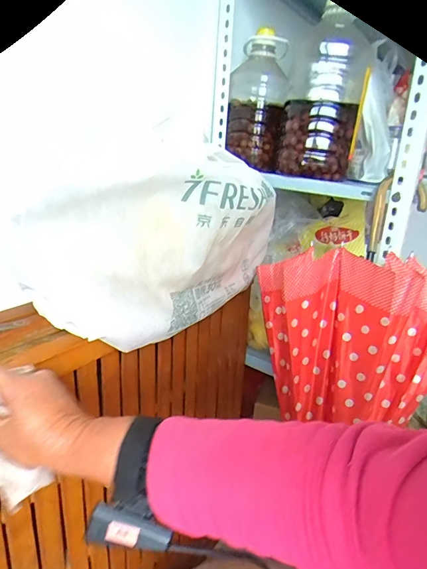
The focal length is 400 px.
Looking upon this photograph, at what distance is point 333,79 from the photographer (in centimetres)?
78.6

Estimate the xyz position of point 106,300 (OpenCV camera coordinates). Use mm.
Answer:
(-132, 19, 488)

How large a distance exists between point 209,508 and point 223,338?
20.18 inches

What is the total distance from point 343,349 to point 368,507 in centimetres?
33.8

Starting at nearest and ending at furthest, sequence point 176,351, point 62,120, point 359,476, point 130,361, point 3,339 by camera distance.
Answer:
point 359,476, point 3,339, point 130,361, point 176,351, point 62,120

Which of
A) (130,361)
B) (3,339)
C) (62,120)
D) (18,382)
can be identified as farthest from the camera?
(62,120)

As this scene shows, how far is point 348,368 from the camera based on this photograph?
56.3cm

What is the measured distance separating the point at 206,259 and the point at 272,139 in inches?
15.62

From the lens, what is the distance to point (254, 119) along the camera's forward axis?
809 millimetres

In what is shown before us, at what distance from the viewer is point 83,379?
1.681 ft

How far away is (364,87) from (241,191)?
1.163 ft

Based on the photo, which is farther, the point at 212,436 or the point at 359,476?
the point at 212,436

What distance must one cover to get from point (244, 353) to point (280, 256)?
268 millimetres

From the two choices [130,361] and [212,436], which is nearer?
[212,436]

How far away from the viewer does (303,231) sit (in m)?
1.07

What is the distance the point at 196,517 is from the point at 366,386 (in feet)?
1.09

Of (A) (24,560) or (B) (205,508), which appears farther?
(A) (24,560)

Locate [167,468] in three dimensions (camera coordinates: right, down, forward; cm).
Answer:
(-3.6, 14.4, 31.0)

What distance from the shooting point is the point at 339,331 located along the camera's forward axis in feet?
1.86

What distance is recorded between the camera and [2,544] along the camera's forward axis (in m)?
0.46

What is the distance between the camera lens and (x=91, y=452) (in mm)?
336

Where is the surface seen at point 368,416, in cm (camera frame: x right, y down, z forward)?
(22.3, 18.9, 56.8)

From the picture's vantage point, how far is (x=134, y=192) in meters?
0.46
